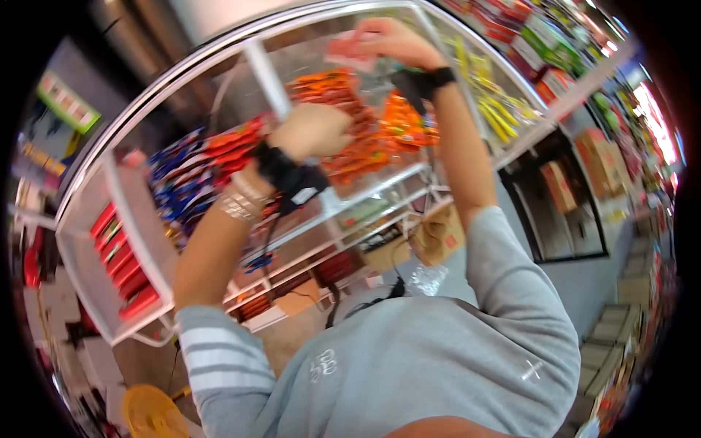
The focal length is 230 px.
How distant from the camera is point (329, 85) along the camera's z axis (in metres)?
0.336

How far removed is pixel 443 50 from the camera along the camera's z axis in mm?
280

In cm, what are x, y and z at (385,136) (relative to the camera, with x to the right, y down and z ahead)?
(6.6, -16.1, 37.8)

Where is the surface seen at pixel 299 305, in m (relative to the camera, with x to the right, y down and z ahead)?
(-0.271, 0.436, 1.159)

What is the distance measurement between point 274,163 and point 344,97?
23.2 cm

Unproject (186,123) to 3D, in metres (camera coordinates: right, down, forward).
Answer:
(-0.340, -0.215, 0.340)

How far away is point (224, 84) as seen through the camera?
11.98 inches

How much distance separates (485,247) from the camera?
246 millimetres

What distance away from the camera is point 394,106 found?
15.93 inches

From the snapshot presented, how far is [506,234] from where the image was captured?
9.41 inches

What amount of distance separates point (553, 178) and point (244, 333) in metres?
1.656

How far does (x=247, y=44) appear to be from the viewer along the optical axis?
21.2 cm

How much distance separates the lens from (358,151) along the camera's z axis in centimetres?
39.9

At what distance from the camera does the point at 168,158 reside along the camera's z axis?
302 mm

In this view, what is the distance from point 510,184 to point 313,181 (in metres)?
1.723
